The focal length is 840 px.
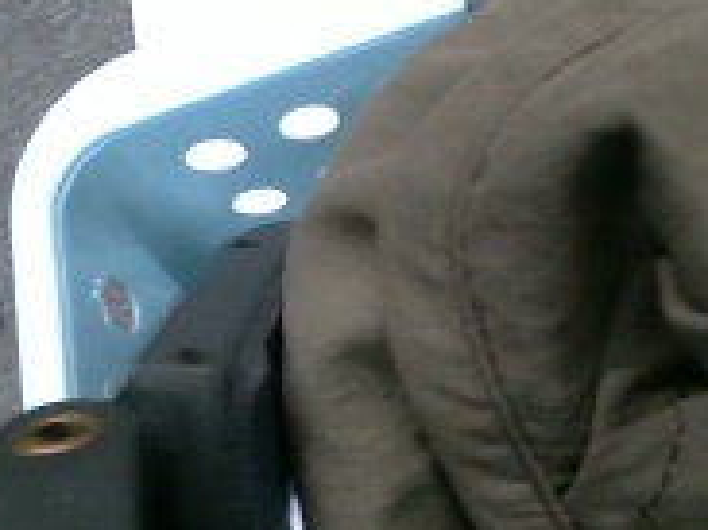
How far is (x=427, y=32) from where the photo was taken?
0.104 m

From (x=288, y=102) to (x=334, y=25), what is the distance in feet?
0.044

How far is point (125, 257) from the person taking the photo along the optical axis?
127 mm

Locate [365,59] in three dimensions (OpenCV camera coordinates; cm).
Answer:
(0.2, -2.6, 10.8)

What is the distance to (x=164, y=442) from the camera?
0.069 m

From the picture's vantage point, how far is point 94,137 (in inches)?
4.57

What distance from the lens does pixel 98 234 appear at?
12.1cm

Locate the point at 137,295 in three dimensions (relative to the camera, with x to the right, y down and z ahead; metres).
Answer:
(-0.031, 0.005, 0.128)

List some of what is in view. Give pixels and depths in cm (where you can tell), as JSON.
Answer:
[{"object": "cloth", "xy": [648, 315]}, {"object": "perforated basket wall", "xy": [121, 218], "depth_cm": 12.5}]

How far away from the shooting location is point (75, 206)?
0.117 m

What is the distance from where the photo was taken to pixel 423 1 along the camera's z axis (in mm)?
102

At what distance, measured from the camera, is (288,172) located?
130 millimetres
